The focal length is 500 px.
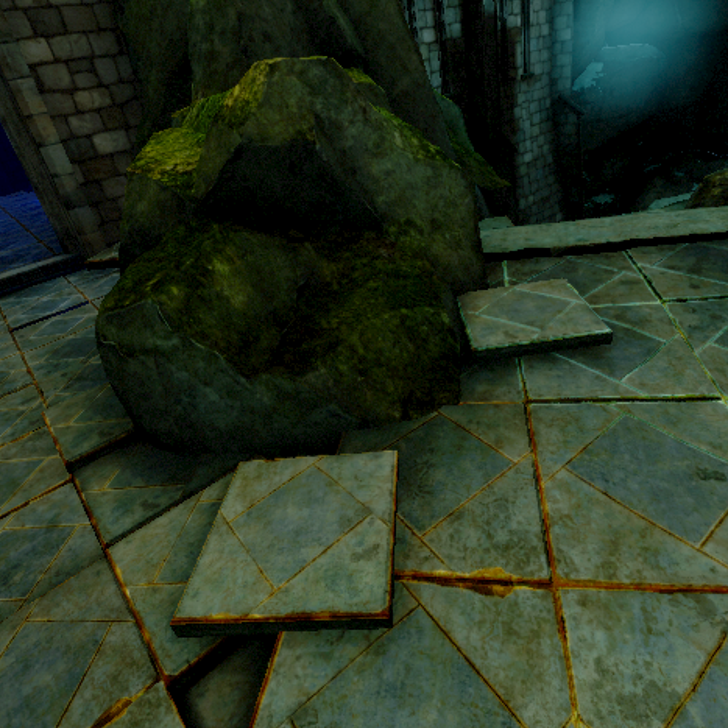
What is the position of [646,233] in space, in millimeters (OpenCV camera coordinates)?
(2981, -1387, 5071)

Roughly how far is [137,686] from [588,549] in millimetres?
2127

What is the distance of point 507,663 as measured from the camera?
204cm

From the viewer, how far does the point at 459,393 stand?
3509mm

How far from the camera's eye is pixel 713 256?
457 cm

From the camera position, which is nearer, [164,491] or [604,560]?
[604,560]

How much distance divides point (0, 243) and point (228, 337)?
364 inches

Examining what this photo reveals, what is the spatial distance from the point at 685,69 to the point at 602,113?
3802 mm

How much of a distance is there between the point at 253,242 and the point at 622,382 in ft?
9.29

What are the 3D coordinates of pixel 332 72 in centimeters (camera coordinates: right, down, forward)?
(-26, -243, 402)

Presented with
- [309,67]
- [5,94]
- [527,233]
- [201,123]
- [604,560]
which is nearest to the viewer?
[604,560]

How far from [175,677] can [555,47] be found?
17378mm

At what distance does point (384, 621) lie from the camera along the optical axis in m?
2.21

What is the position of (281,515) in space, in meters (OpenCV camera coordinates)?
(-0.44, 0.81, 2.77)

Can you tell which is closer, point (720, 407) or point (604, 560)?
point (604, 560)

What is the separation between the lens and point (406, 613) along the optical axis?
2283 millimetres

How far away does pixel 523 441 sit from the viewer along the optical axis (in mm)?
2995

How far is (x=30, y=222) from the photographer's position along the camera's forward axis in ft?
37.4

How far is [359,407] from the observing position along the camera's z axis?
11.0 ft

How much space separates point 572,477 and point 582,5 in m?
17.3

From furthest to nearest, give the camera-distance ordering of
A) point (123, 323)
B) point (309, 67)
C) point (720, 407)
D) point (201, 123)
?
point (201, 123), point (309, 67), point (123, 323), point (720, 407)

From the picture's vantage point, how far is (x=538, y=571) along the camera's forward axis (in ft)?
7.55

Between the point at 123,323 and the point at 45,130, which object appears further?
the point at 45,130
